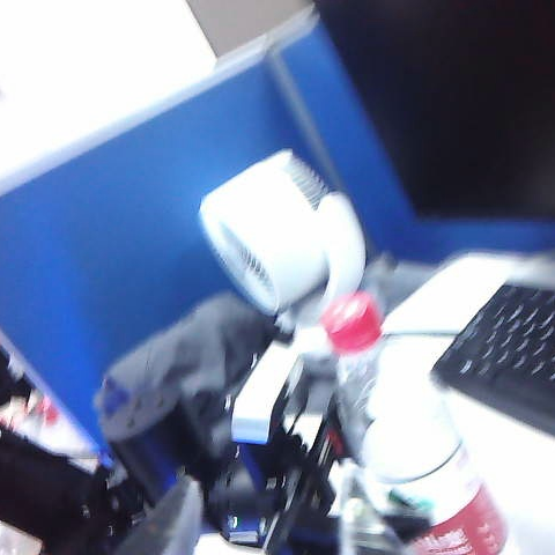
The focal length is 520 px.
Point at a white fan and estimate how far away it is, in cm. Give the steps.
Pixel: (286, 236)
Edge pixels: (230, 274), (347, 199)
Size in pixels = √((347 - 230)² + (274 - 199)²) = 139 px
Real size ≈ 19.8 cm
Depth = focal length × real size / size in pixels = 520 × 19.8 / 139 = 74.1 cm
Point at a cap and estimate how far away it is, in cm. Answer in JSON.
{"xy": [353, 320], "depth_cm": 28.7}
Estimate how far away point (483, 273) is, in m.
0.68
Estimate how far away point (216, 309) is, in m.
0.69
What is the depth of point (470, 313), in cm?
61.3
